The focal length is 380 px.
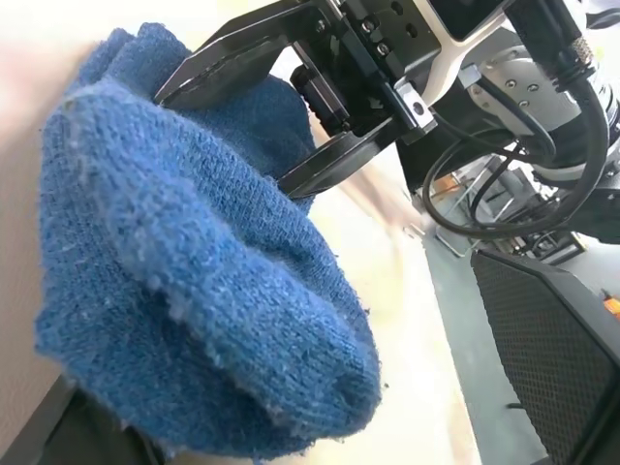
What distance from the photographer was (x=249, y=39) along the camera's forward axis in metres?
0.134

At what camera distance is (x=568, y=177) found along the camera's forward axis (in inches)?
10.45

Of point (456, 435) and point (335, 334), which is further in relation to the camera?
point (456, 435)

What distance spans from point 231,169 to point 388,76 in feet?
0.292

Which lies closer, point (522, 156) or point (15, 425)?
point (15, 425)

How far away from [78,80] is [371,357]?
0.387 ft

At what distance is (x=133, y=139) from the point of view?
0.063m

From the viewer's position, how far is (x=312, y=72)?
6.33 inches

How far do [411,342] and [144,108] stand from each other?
0.149 meters

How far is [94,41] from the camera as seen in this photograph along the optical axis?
0.136 m

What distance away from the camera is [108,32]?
14.6cm

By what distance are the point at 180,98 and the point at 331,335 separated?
10.1 cm

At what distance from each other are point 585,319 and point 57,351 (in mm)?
84

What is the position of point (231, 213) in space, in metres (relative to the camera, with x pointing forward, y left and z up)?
(0.085, 0.017, 0.005)

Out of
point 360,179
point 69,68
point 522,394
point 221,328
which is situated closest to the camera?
point 221,328

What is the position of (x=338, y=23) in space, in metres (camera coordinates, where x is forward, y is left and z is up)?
(0.141, -0.012, 0.079)

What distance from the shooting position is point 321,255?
0.304 feet

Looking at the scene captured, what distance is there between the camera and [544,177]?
281 millimetres

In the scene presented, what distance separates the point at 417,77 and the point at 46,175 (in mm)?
135

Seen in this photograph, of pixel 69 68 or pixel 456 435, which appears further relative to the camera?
pixel 456 435

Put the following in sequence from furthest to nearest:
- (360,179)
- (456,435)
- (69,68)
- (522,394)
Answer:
(360,179)
(456,435)
(69,68)
(522,394)

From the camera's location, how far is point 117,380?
5.8cm

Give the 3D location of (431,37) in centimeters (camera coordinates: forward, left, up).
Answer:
(14.1, -4.6, 7.4)
